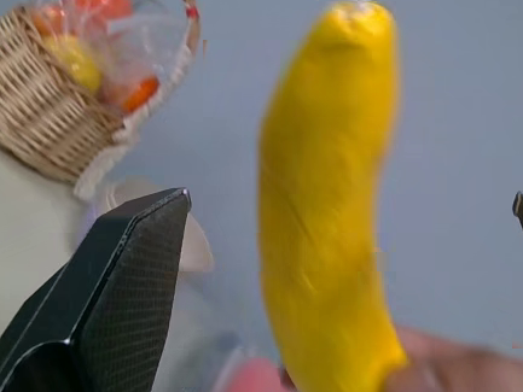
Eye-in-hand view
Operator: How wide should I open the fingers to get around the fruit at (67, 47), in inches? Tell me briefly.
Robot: 1.3 inches, roughly.
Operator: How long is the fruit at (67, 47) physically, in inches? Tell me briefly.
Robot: I'd say 2.7 inches.
